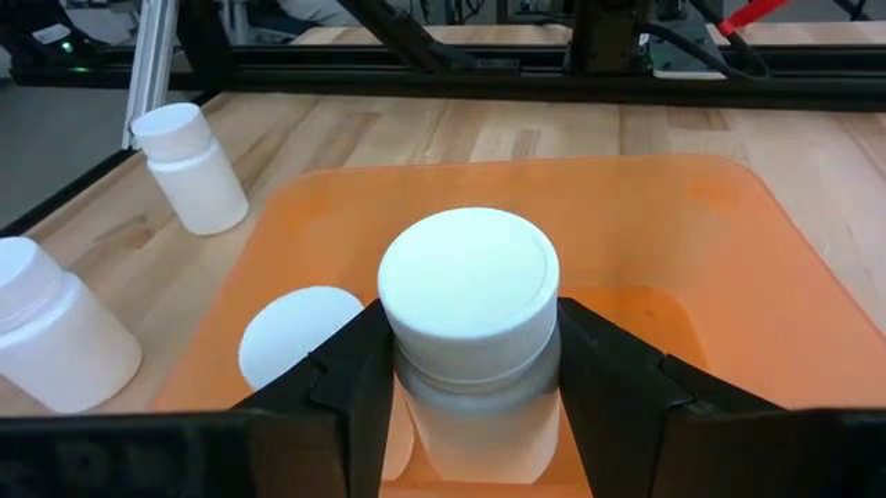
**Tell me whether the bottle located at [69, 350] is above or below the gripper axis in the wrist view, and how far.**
Down: 4.5 cm.

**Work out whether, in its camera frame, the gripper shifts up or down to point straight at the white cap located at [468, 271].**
Up.

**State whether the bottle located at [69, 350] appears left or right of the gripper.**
Left.

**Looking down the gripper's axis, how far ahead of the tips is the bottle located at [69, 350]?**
Roughly 5.4 cm.

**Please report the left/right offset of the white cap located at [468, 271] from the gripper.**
Left: 0.4 cm.

